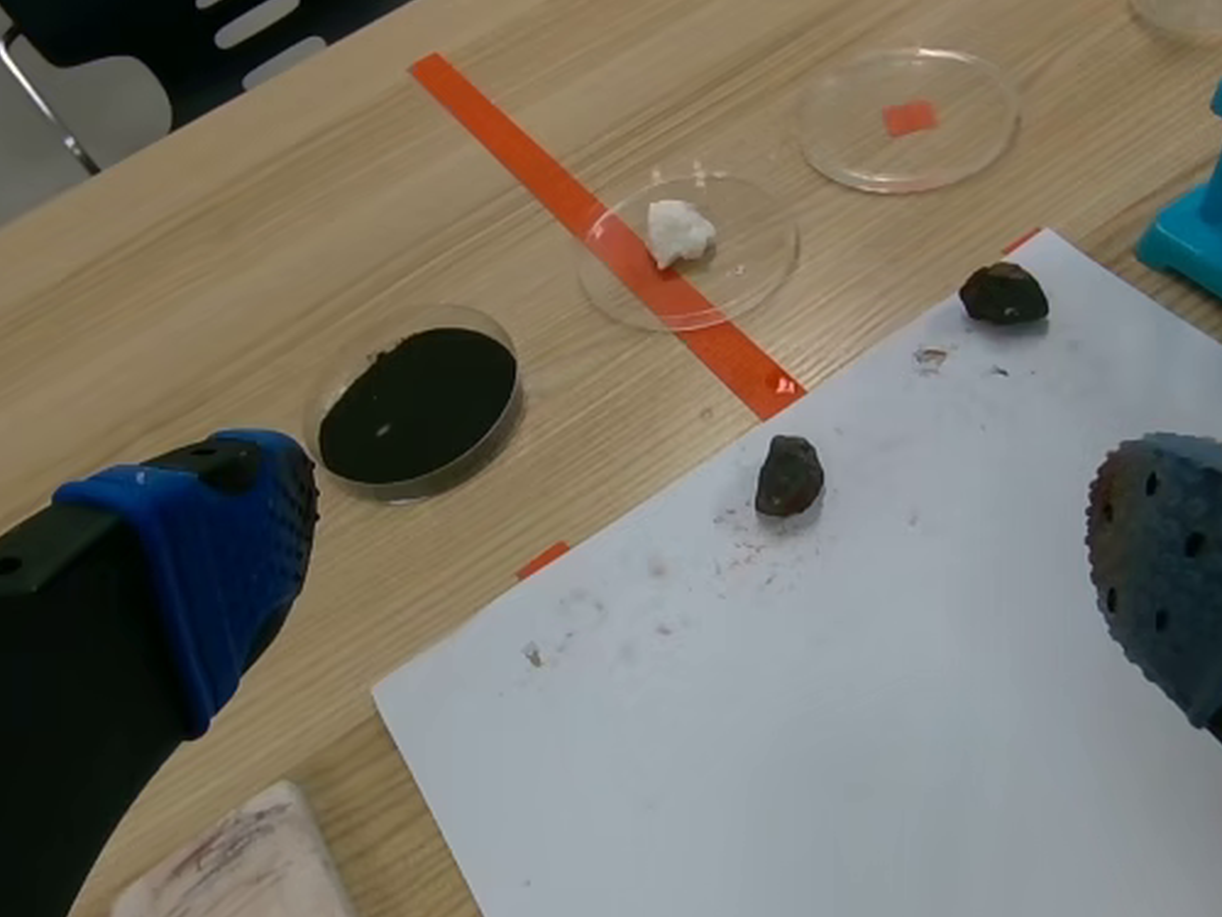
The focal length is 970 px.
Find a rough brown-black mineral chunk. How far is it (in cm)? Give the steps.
Location: (790, 487)
Edge pixels: (785, 516), (798, 439)
Span in pixels = √((798 - 785)² + (516 - 439)²) = 78 px
Actual span ≈ 2.6 cm
Depth = focal length · actual span / span in pixels = 970 · 2.6 / 78 = 32.3 cm
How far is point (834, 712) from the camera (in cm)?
27.9
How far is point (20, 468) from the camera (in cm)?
41.4
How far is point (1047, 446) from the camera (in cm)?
31.3
